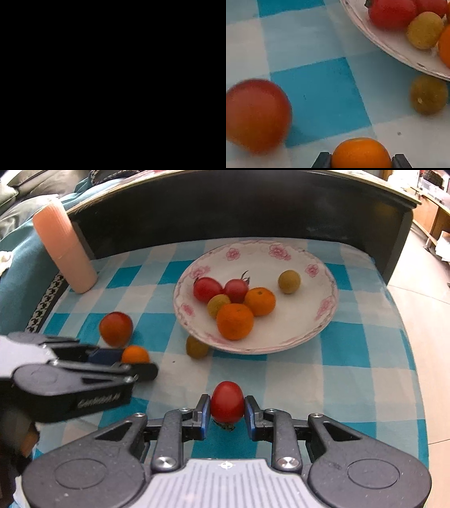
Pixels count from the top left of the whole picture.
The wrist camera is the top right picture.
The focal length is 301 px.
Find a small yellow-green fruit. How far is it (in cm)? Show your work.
Location: (428, 94)
Edges: (410, 90), (447, 102)
Size in the image = √((447 - 410)² + (102 - 90)²) = 39 px
Physical size ≈ 2.6 cm
Distance = focal length × physical size / size in the image = 301 × 2.6 / 39 = 20.1 cm
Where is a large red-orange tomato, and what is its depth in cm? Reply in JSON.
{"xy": [253, 115], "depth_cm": 15.0}
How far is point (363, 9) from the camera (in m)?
0.219
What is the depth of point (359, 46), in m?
0.225
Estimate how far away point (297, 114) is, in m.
0.190
